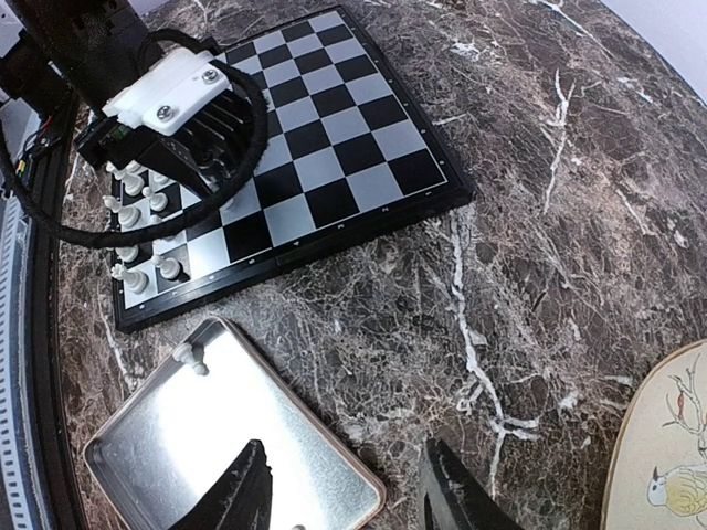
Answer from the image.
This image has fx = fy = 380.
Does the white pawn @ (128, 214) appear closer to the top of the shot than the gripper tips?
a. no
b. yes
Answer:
b
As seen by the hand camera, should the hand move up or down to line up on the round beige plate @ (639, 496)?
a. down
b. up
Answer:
a
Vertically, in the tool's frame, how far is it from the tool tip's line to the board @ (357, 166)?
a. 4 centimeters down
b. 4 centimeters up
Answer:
b
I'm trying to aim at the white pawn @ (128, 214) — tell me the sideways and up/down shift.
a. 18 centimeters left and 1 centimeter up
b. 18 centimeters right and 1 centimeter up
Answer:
a
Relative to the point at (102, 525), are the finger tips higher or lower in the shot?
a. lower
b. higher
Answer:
b
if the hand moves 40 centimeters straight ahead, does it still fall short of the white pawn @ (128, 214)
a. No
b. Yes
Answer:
a
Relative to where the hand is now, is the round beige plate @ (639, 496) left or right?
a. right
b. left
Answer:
a
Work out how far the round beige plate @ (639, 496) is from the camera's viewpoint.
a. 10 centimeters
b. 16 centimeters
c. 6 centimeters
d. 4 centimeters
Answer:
b
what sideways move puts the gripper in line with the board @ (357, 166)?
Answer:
1 centimeter right
